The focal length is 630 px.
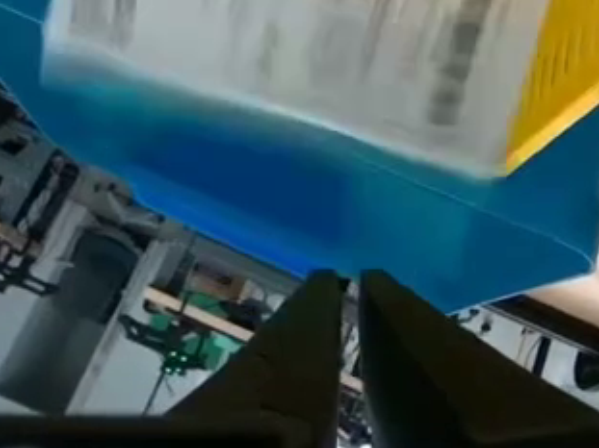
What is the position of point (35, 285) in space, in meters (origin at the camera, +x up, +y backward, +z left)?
(-0.230, -2.353, 0.995)

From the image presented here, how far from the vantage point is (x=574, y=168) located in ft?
0.670

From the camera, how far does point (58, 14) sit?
0.166m

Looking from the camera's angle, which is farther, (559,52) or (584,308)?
(584,308)

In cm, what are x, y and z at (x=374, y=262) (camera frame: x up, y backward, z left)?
(-2.2, -36.9, -4.4)

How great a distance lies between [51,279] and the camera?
2.376 meters

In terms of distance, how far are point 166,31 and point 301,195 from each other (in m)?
0.207

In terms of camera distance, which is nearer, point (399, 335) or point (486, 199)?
point (399, 335)

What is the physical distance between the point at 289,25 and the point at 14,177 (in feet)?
7.525

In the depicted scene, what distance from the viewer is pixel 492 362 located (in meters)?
0.072

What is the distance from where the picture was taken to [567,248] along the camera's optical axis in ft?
0.694

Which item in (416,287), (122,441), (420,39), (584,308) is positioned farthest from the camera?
(584,308)

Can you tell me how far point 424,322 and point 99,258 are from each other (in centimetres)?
248.2

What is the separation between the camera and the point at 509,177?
196 millimetres

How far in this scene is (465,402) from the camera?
6.3 cm

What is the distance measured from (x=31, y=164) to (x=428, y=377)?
237.4 centimetres

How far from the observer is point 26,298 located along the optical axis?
2364 mm

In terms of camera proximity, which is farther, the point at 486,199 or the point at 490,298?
the point at 490,298

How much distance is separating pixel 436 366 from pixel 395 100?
10.0 cm

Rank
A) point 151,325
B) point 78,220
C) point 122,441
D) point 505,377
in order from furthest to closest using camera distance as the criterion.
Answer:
point 78,220 > point 151,325 > point 505,377 > point 122,441

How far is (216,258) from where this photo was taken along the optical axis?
2.265 metres

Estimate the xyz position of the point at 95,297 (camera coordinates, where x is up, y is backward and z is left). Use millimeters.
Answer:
(-280, -2419, 789)

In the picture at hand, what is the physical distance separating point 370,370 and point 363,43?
0.086 meters
